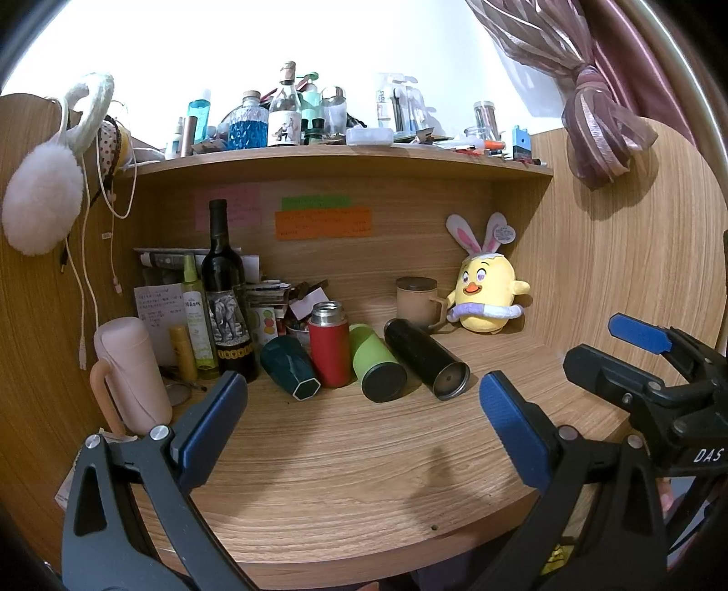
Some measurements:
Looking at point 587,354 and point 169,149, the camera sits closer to point 587,354.
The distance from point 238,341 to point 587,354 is 42.7cm.
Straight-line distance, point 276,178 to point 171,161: 24.1cm.
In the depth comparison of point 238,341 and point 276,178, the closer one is point 238,341.
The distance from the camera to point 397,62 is 51.8cm.
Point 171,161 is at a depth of 28.9cm.
